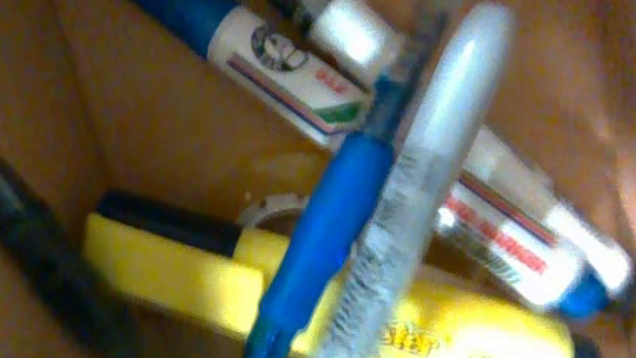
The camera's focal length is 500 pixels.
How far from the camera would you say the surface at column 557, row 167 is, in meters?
Roughly 0.132 m from the viewpoint.

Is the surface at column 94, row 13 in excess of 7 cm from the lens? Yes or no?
yes

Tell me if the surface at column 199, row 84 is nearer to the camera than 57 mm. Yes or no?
no

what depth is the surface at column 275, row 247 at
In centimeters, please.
10.9 cm.

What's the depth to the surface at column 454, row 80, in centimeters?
It's 9.5 cm away.

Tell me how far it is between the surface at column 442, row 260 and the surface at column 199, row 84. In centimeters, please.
About 7.7 cm, straight-line.

